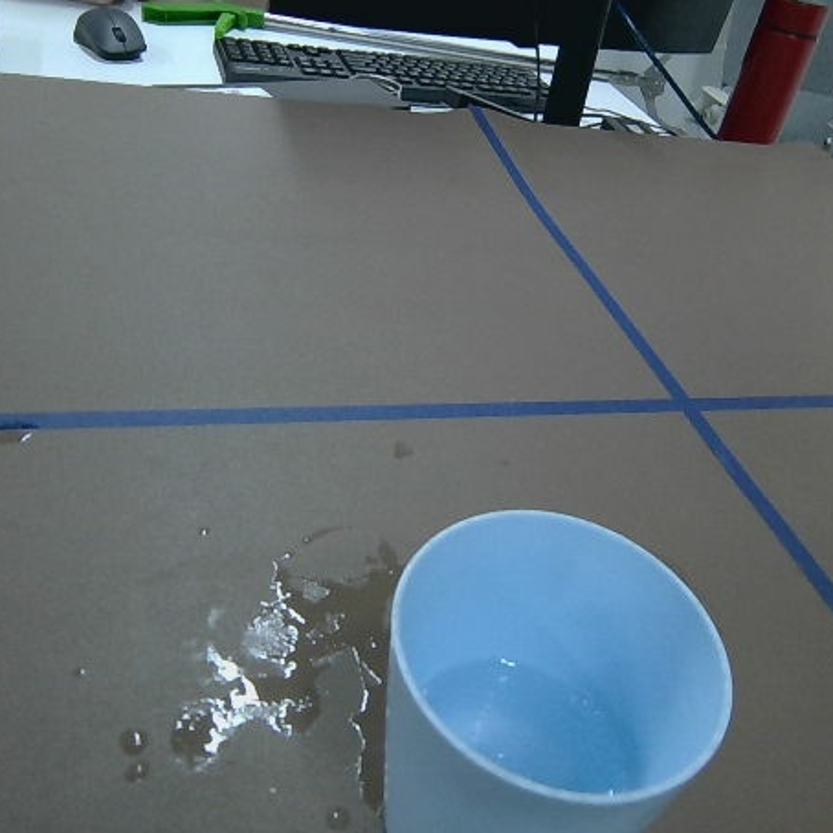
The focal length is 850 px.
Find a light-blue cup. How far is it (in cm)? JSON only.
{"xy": [560, 692], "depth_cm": 23.6}
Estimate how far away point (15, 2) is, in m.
1.057
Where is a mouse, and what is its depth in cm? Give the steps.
Pixel: (107, 32)
Opposite edges: (74, 33), (140, 33)
Size in pixels = 140 - 74 = 66 px
Actual size ~ 7.2 cm
Depth = focal length * actual size / size in pixels = 850 * 7.2 / 66 = 92.7 cm
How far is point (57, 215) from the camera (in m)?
0.464
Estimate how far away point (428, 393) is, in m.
0.396
